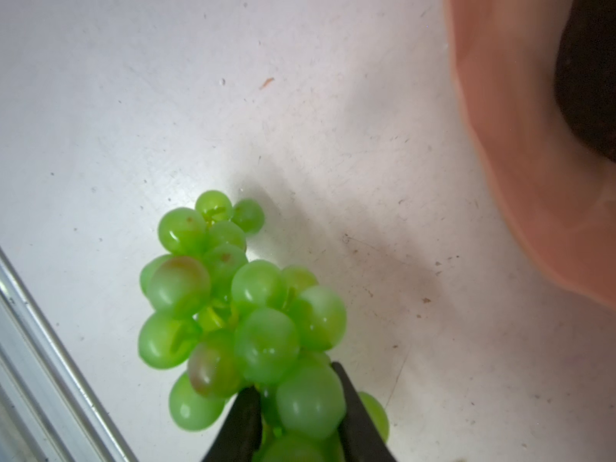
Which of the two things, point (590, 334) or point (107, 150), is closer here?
point (590, 334)

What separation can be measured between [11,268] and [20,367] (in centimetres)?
6.9

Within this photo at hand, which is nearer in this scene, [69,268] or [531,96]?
[531,96]

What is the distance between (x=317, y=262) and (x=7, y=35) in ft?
0.80

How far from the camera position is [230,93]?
14.7 cm

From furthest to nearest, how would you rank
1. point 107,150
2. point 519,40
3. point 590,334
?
point 107,150
point 590,334
point 519,40

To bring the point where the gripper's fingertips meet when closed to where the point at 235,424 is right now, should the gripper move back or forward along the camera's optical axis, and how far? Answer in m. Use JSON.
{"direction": "back", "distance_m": 0.029}

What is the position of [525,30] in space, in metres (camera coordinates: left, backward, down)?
(-0.095, -0.117, -0.083)

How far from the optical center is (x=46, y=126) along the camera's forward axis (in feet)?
0.54

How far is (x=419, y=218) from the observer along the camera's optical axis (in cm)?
14.2

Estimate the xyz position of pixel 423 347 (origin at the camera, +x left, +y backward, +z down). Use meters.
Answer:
(-0.064, -0.149, 0.061)

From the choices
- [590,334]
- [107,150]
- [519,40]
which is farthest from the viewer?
[107,150]

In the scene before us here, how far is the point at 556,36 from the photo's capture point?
119 mm

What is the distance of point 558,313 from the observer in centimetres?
14.0

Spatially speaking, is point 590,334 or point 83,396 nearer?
point 590,334

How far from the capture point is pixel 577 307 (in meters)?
0.14

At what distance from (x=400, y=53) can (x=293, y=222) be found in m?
0.10

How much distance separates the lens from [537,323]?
0.463ft

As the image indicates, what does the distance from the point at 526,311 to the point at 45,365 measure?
1.022ft

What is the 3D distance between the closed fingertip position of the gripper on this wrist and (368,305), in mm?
68

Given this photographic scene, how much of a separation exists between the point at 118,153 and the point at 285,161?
10.8cm

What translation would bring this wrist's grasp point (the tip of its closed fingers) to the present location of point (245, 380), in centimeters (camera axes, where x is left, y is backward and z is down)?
(1.4, 1.7, -0.7)

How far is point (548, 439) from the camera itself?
14.6 cm

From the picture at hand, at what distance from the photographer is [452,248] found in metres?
0.14

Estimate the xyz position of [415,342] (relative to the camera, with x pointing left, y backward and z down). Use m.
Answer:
(-0.060, -0.149, 0.058)

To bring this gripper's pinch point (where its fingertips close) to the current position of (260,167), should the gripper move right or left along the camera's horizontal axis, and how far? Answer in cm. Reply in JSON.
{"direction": "left", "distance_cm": 2.3}

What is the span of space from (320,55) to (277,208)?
8.1 cm
